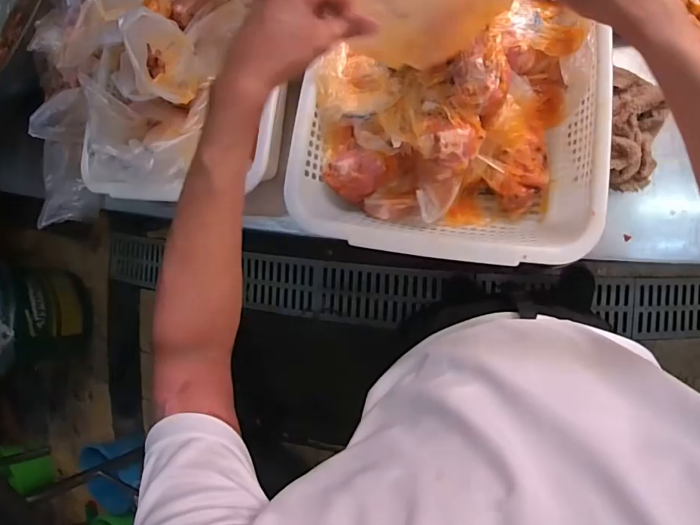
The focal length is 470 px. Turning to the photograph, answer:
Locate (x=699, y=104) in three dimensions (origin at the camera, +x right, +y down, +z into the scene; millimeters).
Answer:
(211, -93, 214)

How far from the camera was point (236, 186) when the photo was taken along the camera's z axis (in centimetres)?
34.3

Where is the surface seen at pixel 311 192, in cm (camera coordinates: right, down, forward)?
(-4.4, -7.8, 52.9)

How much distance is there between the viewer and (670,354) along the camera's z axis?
50.36 inches

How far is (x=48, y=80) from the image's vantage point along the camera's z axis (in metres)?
0.757

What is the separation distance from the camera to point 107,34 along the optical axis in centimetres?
57.6

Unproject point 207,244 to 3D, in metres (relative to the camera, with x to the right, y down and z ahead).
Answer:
(-0.106, -0.010, 0.334)

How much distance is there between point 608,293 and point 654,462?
129.1 centimetres

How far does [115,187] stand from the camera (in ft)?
1.982

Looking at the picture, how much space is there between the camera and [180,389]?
315mm

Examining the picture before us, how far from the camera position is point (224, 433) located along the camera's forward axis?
29.0 cm

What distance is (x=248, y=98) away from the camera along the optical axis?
300mm

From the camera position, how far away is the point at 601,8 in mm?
221
